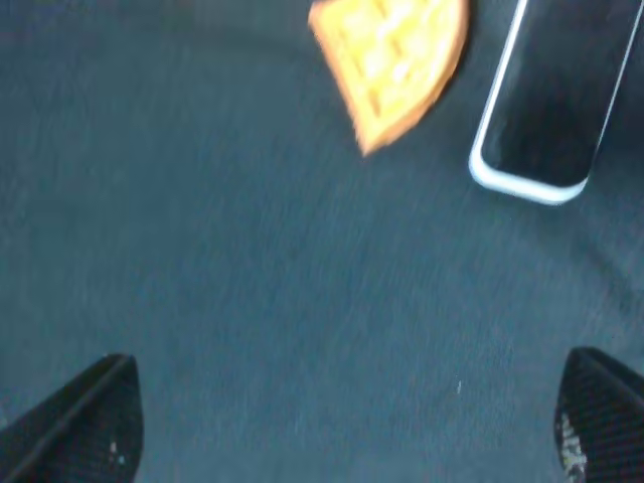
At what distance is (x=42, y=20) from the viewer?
1.233ft

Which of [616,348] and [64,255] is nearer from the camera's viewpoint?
[616,348]

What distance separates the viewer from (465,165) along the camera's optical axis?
33.9 centimetres

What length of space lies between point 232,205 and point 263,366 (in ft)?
0.317

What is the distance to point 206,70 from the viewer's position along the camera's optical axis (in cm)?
36.0

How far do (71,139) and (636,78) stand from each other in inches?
12.66

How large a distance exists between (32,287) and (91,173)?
80 millimetres

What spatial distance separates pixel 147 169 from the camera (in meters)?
0.368

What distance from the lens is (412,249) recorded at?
1.130ft

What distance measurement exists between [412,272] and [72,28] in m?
0.250

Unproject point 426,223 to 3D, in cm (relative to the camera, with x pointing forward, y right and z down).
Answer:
(34.3, 5.9, -0.8)

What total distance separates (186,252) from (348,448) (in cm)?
14.9

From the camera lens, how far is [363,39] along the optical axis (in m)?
0.329

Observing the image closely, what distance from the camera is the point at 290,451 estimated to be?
360mm

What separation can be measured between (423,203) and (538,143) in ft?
0.221

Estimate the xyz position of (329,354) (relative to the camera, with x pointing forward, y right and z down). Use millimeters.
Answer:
(354, 5, 67)

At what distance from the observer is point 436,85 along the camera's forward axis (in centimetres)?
32.2

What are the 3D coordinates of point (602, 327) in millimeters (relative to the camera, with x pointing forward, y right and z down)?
(329, 150, 48)

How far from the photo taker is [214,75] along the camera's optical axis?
0.360m
